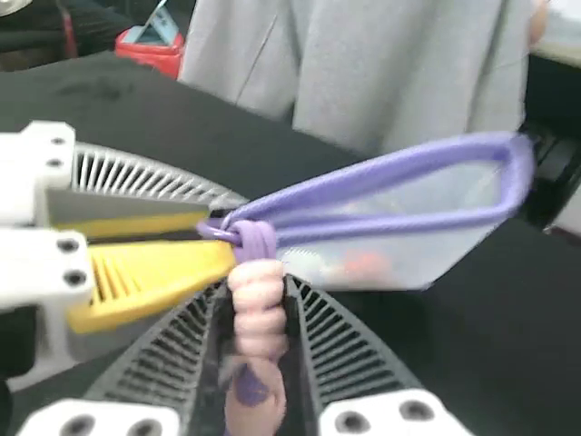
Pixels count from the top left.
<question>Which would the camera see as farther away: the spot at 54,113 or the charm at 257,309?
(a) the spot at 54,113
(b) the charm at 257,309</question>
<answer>(a) the spot at 54,113</answer>
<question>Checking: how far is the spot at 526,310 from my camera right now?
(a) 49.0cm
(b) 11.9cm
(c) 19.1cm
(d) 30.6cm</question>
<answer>(d) 30.6cm</answer>
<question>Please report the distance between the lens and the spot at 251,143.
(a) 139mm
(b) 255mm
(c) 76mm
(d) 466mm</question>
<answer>(d) 466mm</answer>
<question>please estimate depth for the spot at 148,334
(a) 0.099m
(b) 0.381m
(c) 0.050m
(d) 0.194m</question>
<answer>(a) 0.099m</answer>
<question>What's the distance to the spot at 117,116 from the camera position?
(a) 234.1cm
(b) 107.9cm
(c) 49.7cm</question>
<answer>(c) 49.7cm</answer>
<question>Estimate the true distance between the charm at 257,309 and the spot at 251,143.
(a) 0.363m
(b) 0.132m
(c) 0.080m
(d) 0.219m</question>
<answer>(a) 0.363m</answer>
